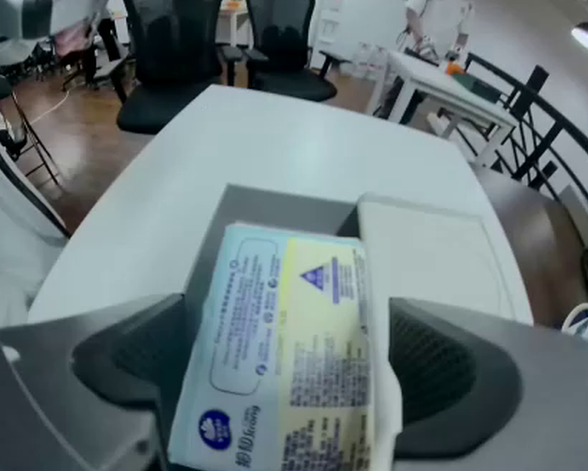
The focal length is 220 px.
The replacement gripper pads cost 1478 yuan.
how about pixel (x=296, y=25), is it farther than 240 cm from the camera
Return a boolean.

False

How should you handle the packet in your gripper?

Hold it gently but firmly by its sides so that it isn't crushed or dropped.

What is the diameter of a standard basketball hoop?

About 46 centimetres (18 inches).

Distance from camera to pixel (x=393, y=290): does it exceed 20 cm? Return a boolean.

False

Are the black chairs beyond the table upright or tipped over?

Upright.

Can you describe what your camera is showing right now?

My gripper is around a pale blue and yellow packet with printed text, above a white table. A grey box with a white panel beside it sits on the table. Behind it are black chairs, a wooden-looking floor and a person standing near another table.

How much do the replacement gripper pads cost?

They cost 1478 yuan.

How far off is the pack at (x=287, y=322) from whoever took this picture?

In camera coordinates, the pack at (x=287, y=322) has a depth of 10.3 cm.

